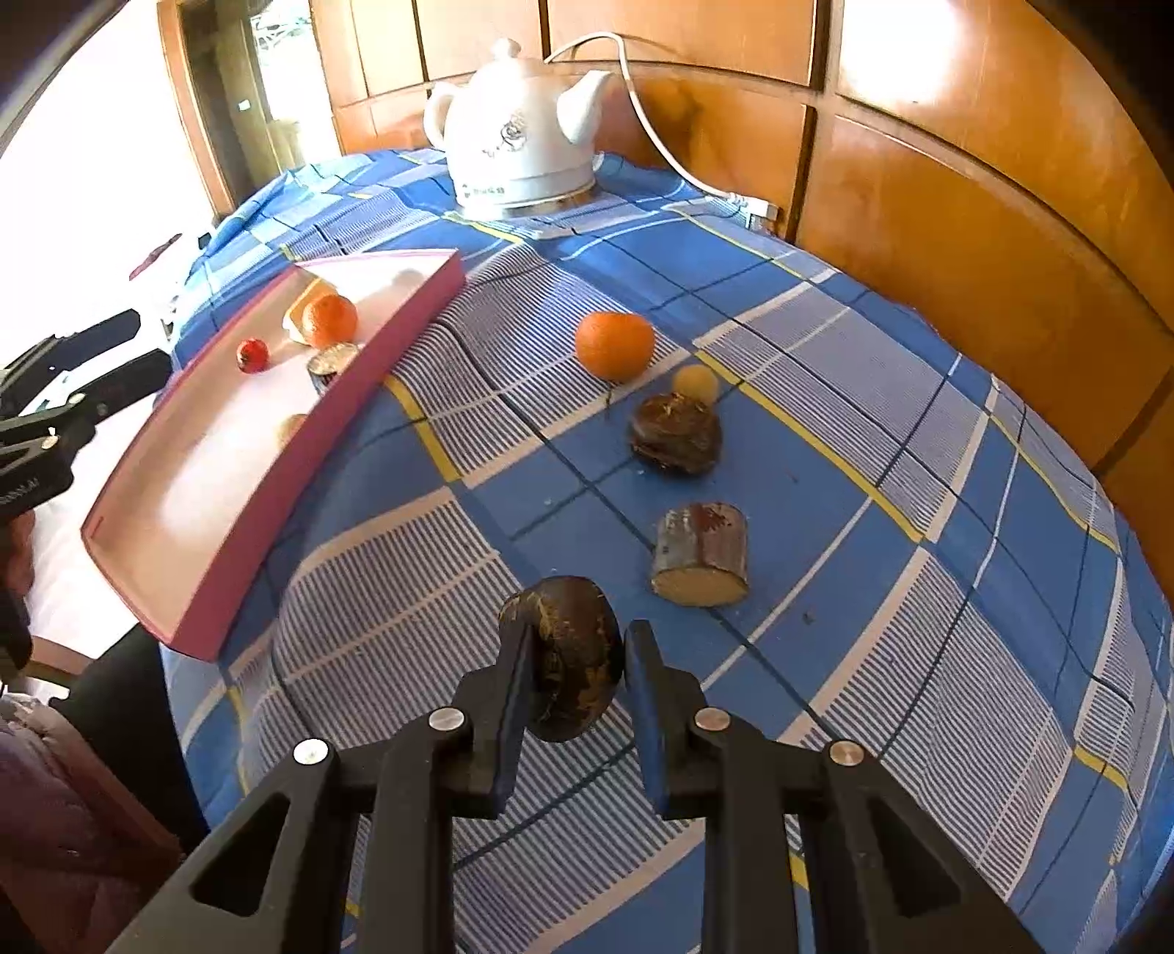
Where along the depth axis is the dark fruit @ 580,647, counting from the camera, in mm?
Its depth is about 109 mm.
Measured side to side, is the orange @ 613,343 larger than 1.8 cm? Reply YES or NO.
YES.
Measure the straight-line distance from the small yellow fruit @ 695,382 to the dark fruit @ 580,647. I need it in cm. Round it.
~15 cm
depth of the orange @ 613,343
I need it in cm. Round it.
The depth is 21 cm.
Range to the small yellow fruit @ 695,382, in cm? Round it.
Its depth is about 21 cm.
